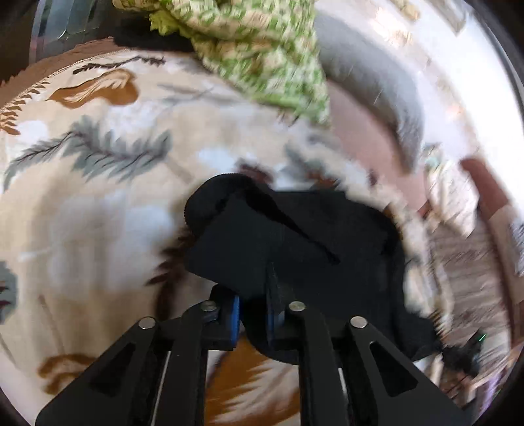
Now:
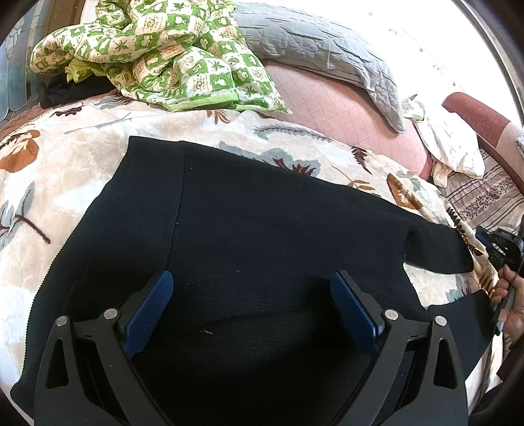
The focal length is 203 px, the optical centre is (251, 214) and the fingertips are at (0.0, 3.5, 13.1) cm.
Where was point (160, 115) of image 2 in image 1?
[243, 103]
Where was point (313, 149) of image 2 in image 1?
[342, 167]
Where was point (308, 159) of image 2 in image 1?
[337, 174]
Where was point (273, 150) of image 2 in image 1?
[316, 161]
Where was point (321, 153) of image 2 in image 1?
[346, 172]
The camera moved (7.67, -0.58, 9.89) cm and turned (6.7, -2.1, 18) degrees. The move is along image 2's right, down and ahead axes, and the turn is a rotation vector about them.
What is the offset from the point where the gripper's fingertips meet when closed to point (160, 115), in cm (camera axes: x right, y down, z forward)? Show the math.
Match in image 1: (243, 103)
Lens distortion: too large to triangulate
Depth by eye ~ 20.8 cm
Right of the camera ~ -11.1 cm
Down from the camera ~ -12.1 cm
Offset = (right, down, depth) - fingertips = (-11.1, -12.1, 20.8) - (0.0, 3.5, 13.1) = (-11.1, -15.6, 7.7) cm
Would the fingertips close on that exact spot? no
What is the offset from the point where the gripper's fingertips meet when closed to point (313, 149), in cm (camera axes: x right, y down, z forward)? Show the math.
Match in image 1: (342, 167)
Lens distortion: too large to triangulate
Depth by eye ~ 32.3 cm
Right of the camera ~ 10.6 cm
Down from the camera ~ -11.0 cm
Offset = (right, down, depth) - fingertips = (10.6, -11.0, 32.3) - (0.0, 3.5, 13.1) = (10.6, -14.5, 19.2) cm
Would the fingertips close on that exact spot? no
